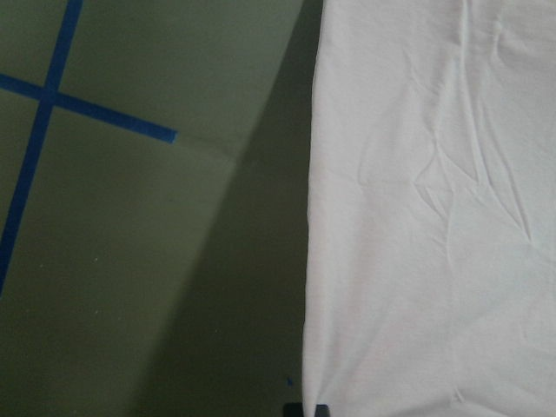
Work out how far the point at <474, 194> is from the camera's viewpoint. Use cm. A rough figure will do.

29

What is the depth value of the point at <114, 305> in cm? A rough figure will do.

30

Estimate how far from the lens the point at <493, 174> is. Use cm. A rough figure will do.

29

